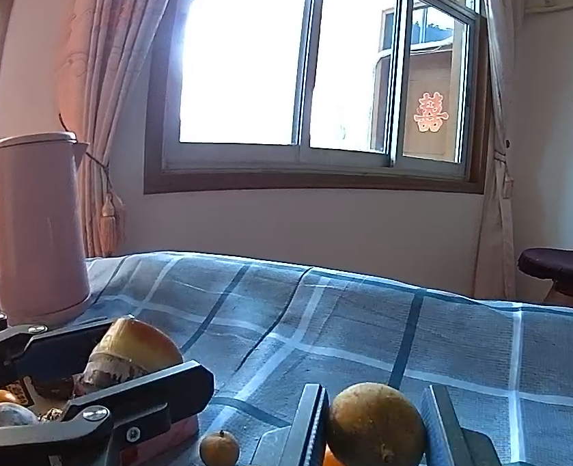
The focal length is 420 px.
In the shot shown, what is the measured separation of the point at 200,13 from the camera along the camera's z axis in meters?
1.295

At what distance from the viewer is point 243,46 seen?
1.420 metres

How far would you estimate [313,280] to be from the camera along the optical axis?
451 millimetres

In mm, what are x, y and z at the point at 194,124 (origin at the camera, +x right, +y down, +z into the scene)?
(-322, -370, 1381)

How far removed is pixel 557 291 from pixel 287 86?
152.0cm

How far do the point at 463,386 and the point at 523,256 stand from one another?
1771mm

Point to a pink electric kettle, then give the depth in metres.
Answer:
(24, 227), 0.440 metres

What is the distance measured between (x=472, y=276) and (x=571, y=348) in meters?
2.128

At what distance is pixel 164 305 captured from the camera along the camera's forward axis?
46.9cm

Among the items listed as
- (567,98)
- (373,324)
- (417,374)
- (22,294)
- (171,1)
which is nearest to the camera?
(417,374)

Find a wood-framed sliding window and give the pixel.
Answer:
(317, 44)

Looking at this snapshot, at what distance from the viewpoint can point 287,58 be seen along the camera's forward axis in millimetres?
1530

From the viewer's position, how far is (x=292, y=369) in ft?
1.134

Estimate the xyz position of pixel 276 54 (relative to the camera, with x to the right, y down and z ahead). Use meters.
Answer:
(-0.061, -0.680, 1.503)

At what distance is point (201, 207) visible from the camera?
4.393 ft

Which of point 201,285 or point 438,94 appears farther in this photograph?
point 438,94

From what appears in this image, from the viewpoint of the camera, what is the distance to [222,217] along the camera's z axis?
4.553ft

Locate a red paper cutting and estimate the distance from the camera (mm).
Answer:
(427, 111), 2033 mm

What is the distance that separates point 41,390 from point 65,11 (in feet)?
3.649

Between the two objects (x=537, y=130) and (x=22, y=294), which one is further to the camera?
(x=537, y=130)

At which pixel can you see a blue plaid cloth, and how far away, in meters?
(537, 364), 0.308 meters
